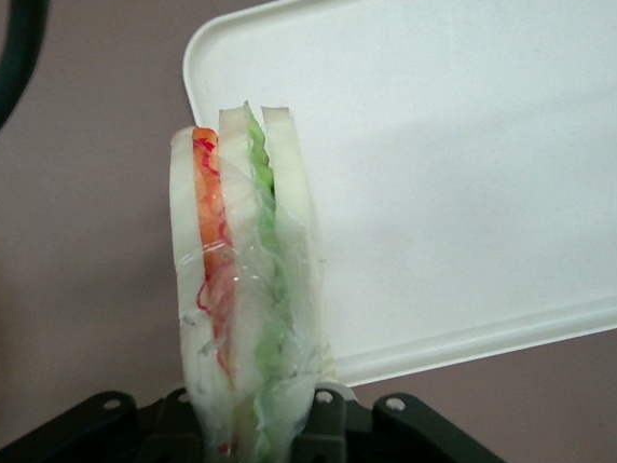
Of the two, the tray seen at (469, 159) and the spot at pixel (227, 171), which one is farther back?
=> the tray seen at (469, 159)
Estimate the distance from the camera to the spot at pixel (598, 445). (in cm) A rough figure will do.
=> ~33 centimetres
Where along the depth axis is the spot at pixel (13, 173), counting from the camera? (in cm) A rough figure will do.
=> ~29 centimetres
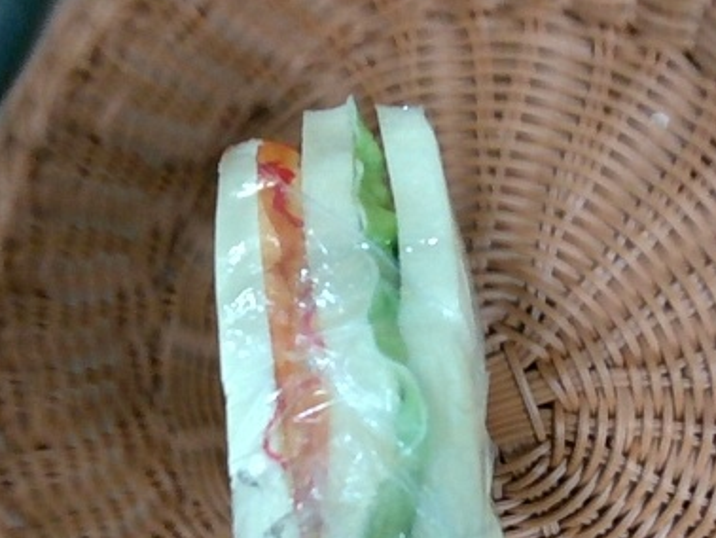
Of the two, the spot at pixel (646, 427) and the sandwich seen at (347, 425), which one is farther back?
=> the spot at pixel (646, 427)
Estimate the distance from the camera to the spot at pixel (535, 86). (in cm) A rough figure will do.
=> ~20 centimetres
Where along the depth axis is the spot at pixel (476, 36), counting from the camera? (in cm) A rough figure will do.
=> ~20 centimetres
